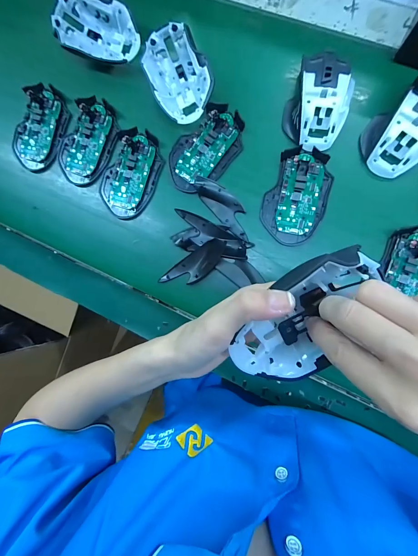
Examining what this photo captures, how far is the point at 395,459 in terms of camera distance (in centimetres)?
24.7

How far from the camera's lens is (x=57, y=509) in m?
0.197

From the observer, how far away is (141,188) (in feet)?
1.154

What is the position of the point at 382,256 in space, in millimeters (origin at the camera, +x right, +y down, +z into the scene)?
(204, -25, 310)

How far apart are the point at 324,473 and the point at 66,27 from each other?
0.575 meters

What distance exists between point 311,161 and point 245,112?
0.207 meters

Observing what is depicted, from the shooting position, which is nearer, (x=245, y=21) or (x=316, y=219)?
(x=316, y=219)

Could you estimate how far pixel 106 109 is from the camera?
36.1 centimetres

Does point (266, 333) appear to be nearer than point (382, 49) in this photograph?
Yes

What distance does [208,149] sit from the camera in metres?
0.338

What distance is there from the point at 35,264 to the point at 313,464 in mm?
402

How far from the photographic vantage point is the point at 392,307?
0.418 feet

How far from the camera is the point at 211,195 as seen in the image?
0.336 m

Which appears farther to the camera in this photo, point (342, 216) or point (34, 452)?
point (342, 216)

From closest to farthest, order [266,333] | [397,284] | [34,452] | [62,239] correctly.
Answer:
[266,333]
[34,452]
[397,284]
[62,239]

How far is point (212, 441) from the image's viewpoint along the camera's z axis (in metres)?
0.225

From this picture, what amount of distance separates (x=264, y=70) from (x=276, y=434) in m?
0.480

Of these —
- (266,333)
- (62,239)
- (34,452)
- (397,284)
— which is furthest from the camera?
(62,239)

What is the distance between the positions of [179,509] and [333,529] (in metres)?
0.107

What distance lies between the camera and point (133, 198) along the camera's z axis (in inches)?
13.89

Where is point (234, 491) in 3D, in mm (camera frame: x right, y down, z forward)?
(20, 165, 203)

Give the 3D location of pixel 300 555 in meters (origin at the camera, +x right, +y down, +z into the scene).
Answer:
(0.058, 0.177, 0.168)

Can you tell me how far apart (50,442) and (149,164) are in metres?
0.332
